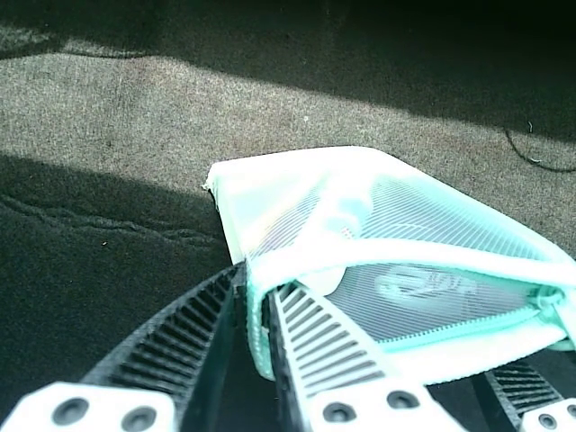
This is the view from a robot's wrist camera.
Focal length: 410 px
1. Is the distance from the camera to the spot at x=338, y=384 smaller than the distance from the camera to the spot at x=147, y=174? Return a boolean.
True
2. How far from the camera would you say the spot at x=405, y=57 is?
Its depth is about 8.5 inches.
3. Report the depth value at the spot at x=326, y=40.
Roughly 8.4 inches.
